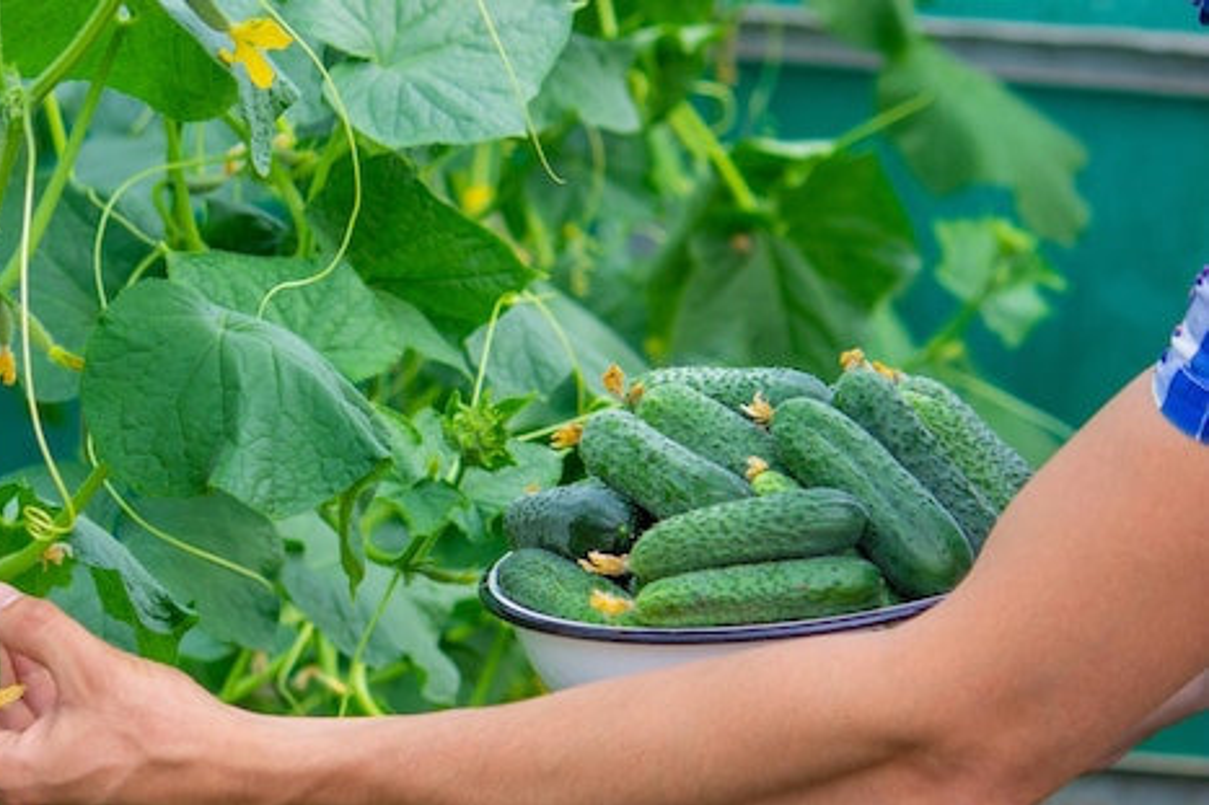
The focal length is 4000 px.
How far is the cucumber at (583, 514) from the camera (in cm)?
155.3
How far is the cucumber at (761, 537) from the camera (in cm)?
149.3
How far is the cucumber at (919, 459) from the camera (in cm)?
153.2
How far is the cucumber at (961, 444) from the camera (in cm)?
153.7
